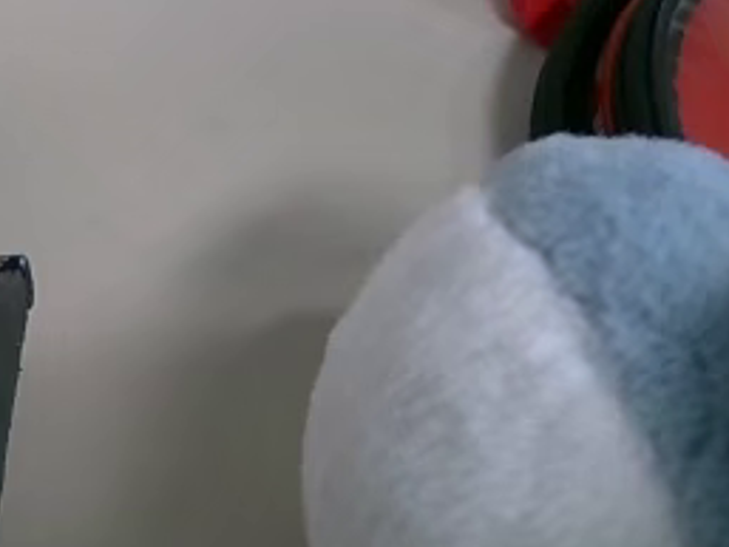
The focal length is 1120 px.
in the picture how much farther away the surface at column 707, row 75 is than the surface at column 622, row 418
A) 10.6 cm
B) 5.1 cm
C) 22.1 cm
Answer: A
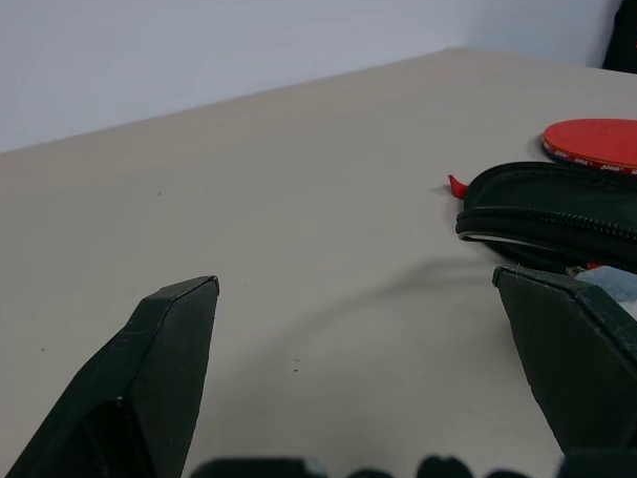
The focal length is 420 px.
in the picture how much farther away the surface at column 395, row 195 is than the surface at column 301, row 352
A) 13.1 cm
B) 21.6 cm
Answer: A
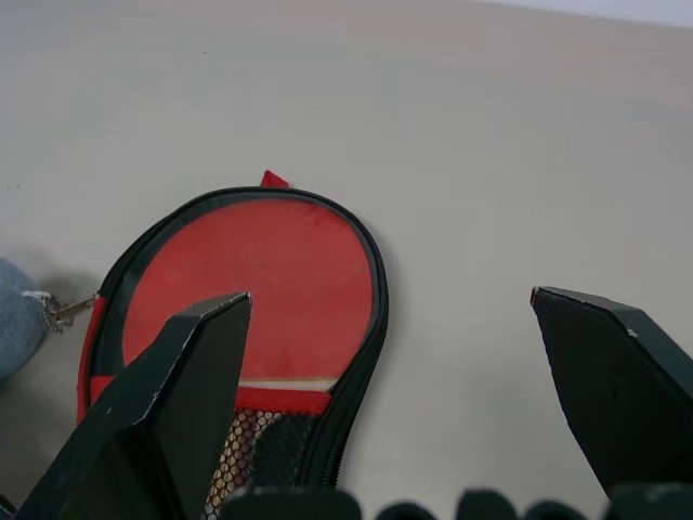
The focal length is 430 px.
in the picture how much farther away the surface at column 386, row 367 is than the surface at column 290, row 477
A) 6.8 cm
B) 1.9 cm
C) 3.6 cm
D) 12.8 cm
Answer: C
